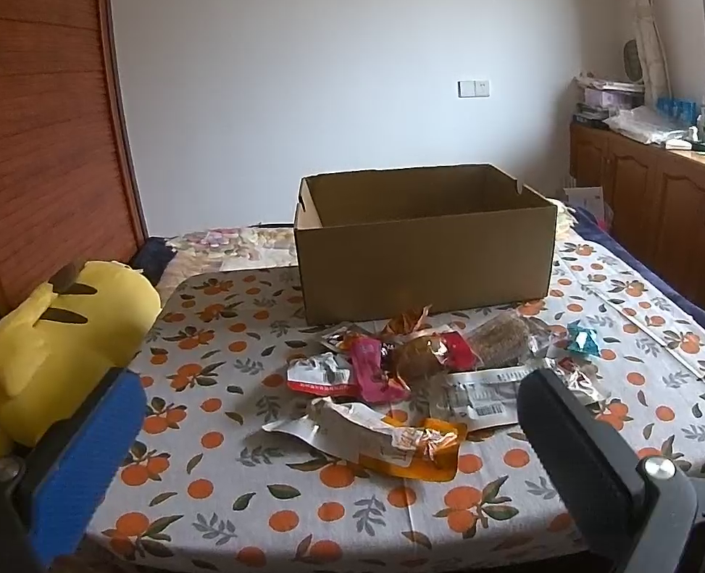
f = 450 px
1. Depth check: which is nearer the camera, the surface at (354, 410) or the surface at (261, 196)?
the surface at (354, 410)
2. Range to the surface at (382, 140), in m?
2.19 m
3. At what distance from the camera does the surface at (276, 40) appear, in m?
1.91 m
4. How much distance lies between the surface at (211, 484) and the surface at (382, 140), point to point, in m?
2.10 m
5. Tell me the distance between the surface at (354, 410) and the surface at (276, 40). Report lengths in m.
2.05 m
